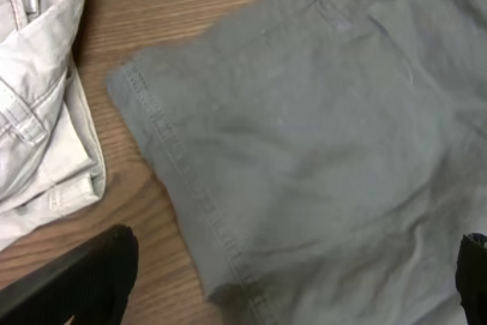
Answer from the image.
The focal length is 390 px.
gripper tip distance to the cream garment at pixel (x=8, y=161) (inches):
7.7
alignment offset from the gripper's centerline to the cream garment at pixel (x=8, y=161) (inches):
6.3 left / 1.8 down
